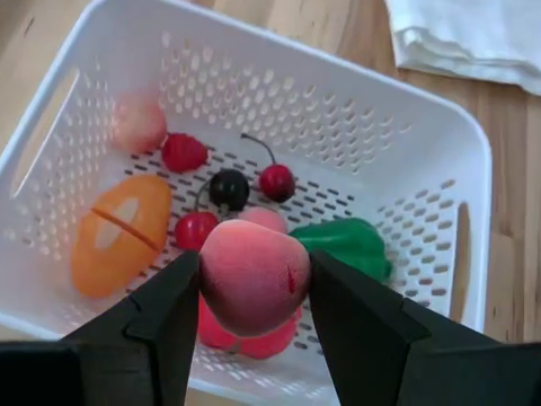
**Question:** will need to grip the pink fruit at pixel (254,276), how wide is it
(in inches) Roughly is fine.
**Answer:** I'd say 1 inch.

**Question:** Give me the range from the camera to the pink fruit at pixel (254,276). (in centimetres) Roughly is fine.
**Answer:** Around 9 centimetres.

